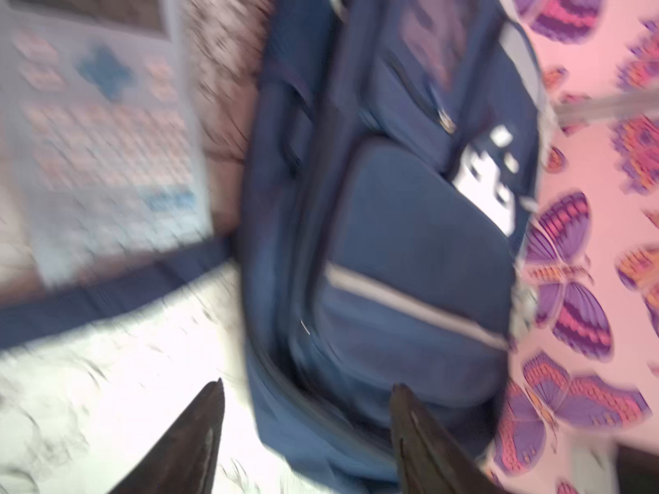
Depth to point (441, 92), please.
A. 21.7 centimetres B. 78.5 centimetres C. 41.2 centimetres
A.

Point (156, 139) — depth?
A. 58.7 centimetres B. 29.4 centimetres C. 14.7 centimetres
C.

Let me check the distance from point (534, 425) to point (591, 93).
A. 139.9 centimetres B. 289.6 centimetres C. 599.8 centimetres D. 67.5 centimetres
D.

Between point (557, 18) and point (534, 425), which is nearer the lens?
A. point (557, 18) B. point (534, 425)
A.

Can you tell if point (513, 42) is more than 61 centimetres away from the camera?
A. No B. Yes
A.

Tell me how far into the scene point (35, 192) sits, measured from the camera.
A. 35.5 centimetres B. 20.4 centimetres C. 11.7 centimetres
C.

